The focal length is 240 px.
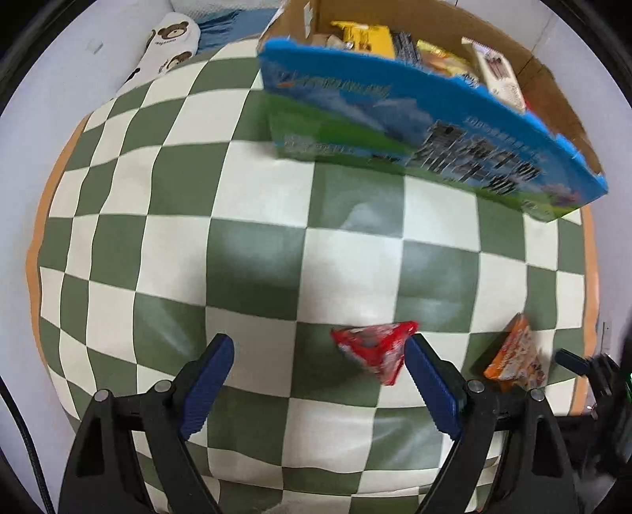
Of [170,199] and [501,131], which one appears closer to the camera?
[501,131]

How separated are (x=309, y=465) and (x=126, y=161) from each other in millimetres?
374

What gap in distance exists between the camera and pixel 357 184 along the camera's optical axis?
18.9 centimetres

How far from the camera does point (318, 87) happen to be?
96mm

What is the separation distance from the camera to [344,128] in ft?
0.43

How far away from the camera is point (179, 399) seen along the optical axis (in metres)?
0.07

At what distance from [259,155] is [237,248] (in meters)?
0.08

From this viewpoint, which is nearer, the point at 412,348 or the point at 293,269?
the point at 412,348

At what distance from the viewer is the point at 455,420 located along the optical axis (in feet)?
0.20

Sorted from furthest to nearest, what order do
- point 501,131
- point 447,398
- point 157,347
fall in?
point 157,347 → point 501,131 → point 447,398

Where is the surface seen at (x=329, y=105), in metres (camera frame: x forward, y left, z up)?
(0.111, -0.006, 0.089)

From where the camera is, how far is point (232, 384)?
0.18 meters

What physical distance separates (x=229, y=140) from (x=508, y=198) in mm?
270

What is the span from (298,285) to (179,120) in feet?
0.71

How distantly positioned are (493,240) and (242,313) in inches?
9.48

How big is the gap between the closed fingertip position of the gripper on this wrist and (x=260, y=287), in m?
0.07

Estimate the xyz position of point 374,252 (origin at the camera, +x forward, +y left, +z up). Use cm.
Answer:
(18.9, -4.4, 1.3)

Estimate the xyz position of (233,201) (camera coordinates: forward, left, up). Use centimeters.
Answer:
(18.5, 7.0, 5.6)

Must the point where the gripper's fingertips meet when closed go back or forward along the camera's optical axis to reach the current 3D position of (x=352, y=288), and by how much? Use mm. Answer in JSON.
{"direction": "forward", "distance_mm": 58}

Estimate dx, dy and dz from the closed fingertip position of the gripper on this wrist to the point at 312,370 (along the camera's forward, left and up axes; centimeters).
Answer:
(5.6, 0.5, -4.9)

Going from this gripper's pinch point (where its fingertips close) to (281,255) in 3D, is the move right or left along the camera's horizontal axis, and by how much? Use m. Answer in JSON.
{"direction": "left", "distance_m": 0.029}

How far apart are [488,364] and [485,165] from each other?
18.3 centimetres

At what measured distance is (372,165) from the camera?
17.9 centimetres

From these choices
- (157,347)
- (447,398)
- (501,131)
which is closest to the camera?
(447,398)

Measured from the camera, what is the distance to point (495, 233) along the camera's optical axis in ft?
0.63

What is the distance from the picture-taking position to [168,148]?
18.7 centimetres
